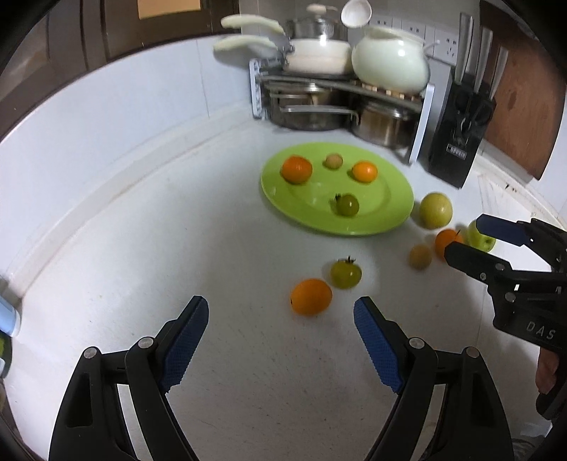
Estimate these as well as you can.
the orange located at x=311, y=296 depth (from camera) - 6.8 inches.
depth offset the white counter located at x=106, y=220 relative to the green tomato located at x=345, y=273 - 3.7 inches.
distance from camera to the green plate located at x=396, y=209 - 10.0 inches.
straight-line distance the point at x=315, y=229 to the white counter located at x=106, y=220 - 13.4 inches.
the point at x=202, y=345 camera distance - 6.7 inches.
